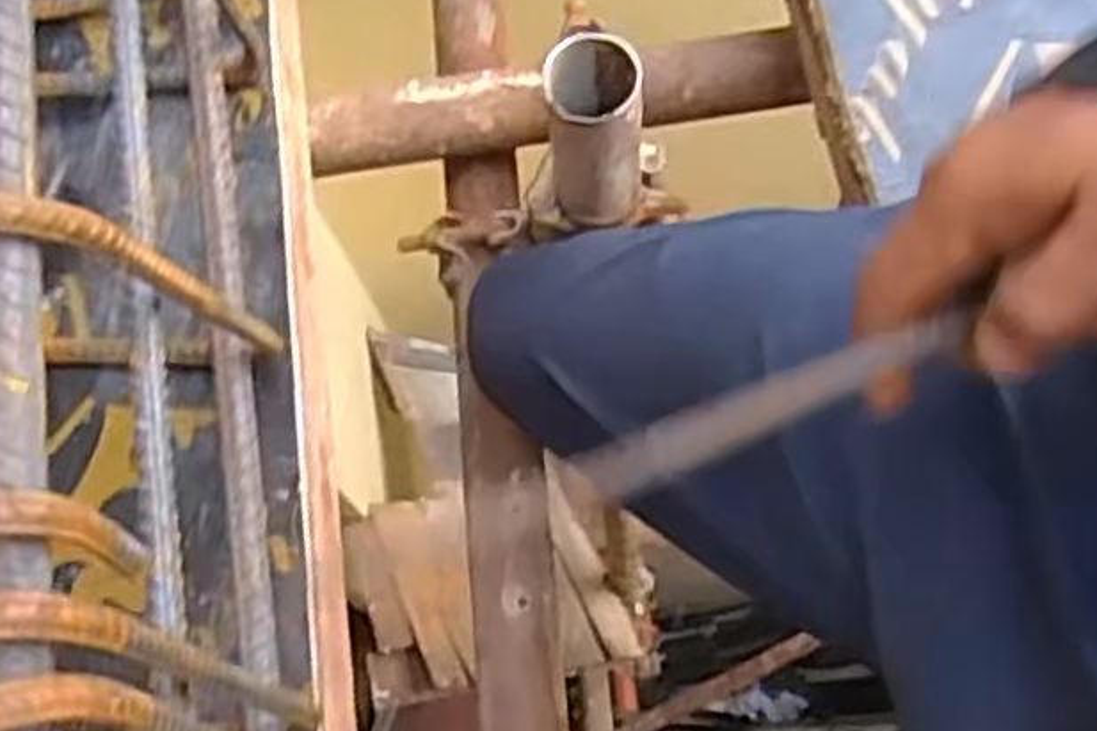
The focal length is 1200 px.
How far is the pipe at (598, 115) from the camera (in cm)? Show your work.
Endpoints: (587, 25), (603, 228)
Physical span ≈ 10.5 cm
Span in pixels = √((603 − 587)² + (228 − 25)²) = 204 px
Distance = focal length × physical span ÷ span in pixels = 1200 × 10.5 ÷ 204 = 61.8 cm
